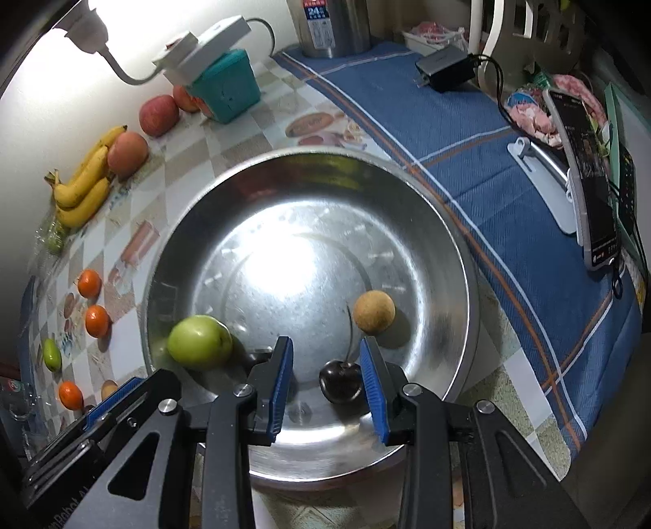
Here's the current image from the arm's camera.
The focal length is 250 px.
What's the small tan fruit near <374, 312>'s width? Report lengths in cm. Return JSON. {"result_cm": 2.6}
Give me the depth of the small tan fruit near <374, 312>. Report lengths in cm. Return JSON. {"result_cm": 13.9}
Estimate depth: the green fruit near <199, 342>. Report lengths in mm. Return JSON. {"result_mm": 141}
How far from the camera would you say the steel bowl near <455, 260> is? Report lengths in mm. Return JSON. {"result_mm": 132}
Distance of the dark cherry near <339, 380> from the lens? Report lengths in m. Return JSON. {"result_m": 0.133}
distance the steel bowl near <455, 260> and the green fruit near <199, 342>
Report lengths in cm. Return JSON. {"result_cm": 16.4}
